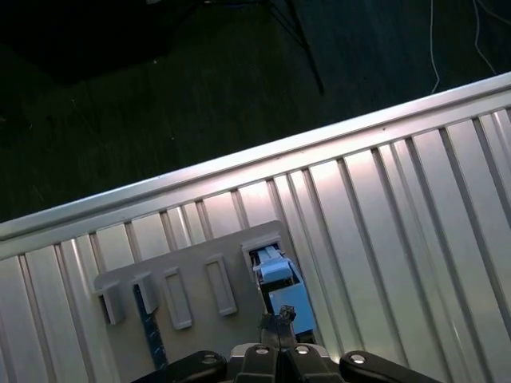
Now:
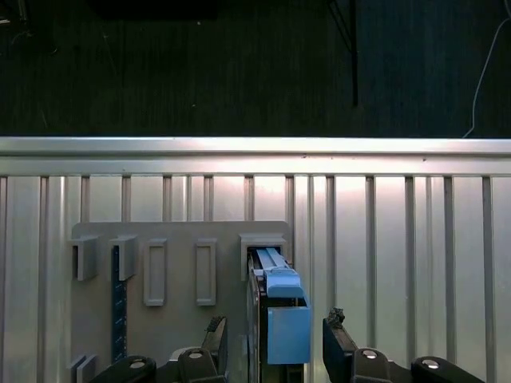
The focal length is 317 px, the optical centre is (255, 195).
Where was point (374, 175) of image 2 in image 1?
[343, 156]
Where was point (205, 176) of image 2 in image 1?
[196, 202]
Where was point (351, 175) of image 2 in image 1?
[323, 162]
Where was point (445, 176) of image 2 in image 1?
[406, 138]
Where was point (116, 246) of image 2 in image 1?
[136, 285]
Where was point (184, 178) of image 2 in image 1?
[177, 209]
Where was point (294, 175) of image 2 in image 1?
[273, 177]
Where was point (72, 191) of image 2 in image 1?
[84, 249]
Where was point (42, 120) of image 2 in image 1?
[37, 194]
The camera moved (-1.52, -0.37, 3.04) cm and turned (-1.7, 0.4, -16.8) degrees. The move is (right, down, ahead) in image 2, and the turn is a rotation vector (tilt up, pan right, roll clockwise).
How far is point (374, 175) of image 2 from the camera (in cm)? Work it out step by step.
Match in image 1: (343, 156)
Lens distortion: small
With the camera's turn undone = (343, 156) rotated by (1.7, -0.4, 16.8) degrees = (350, 173)
Disparity in x = 350 - 374 = -24 px
Pixels from centre = 350 - 255 = 95 px
Depth = (focal length · move right - pixels from centre · move ahead) / disparity = (317 · (-1.52) - 95 · 3.04) / (-24) = (-481.84 - 288.8) / (-24) = -770.64 / (-24) = 32.1 cm
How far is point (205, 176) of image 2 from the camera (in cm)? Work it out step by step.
Match in image 1: (196, 202)
Lens distortion: small
With the camera's turn undone = (196, 202) rotated by (1.7, -0.4, 16.8) degrees = (196, 175)
Disparity in x = 196 - 205 = -9 px, too small to triangulate
Estimated depth ≈ 30.9 cm
